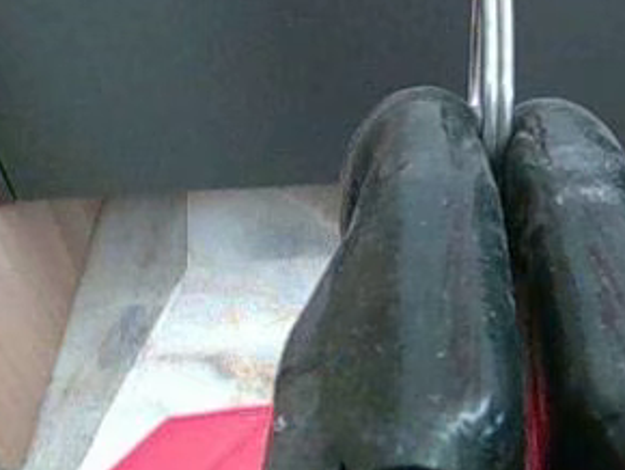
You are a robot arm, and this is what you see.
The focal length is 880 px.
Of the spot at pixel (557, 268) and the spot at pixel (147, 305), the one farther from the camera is the spot at pixel (147, 305).
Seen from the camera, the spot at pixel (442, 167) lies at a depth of 70 millimetres.
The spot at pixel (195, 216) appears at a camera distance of 1192 millimetres.
